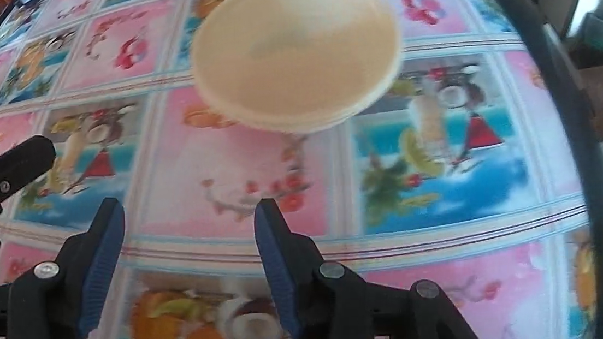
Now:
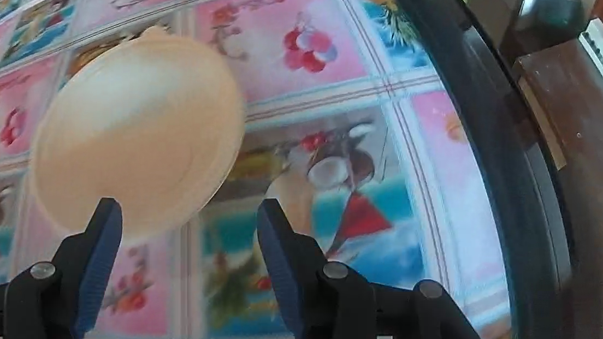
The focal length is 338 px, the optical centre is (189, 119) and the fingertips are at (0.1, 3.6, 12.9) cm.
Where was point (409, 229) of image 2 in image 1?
[514, 144]
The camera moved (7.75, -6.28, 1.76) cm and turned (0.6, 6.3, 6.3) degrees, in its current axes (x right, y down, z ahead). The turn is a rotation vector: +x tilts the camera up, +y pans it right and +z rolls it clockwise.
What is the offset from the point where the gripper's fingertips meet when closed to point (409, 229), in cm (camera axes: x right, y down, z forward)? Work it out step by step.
Same point in image 1: (514, 144)
Lens distortion: too large to triangulate
Depth ≈ 14.5 cm
Right of the camera ≈ 11.7 cm
Down from the camera ≈ 5.8 cm
From the fingertips = (right, down, depth) - fingertips = (11.7, 5.8, 14.5) - (0.1, 3.6, 12.9) = (11.6, 2.2, 1.6) cm
Between the fingers? no
